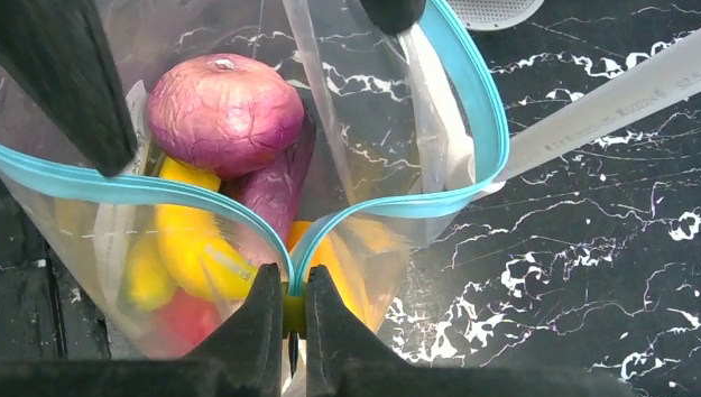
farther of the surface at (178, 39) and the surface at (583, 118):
the surface at (178, 39)
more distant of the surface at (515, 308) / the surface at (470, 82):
the surface at (515, 308)
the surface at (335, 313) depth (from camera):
10.1 cm
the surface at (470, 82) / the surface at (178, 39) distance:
28.5 cm
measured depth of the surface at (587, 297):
43.7 cm
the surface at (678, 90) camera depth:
23.5 cm
